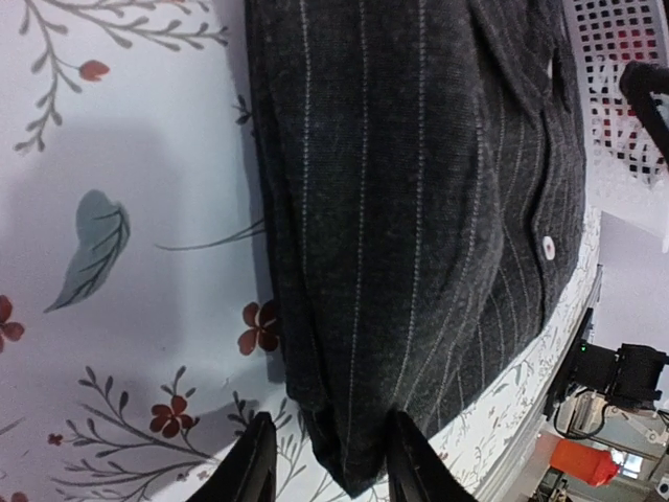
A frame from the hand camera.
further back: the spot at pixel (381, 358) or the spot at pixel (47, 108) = spot at pixel (381, 358)
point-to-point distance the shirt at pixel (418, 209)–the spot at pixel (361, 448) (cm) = 6.4
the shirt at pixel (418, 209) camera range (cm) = 7.3
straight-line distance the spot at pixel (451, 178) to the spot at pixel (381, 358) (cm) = 4.3
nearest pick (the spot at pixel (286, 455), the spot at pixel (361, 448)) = spot at pixel (361, 448)
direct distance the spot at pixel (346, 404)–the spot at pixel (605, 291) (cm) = 69.9
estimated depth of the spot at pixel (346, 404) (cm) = 8.3
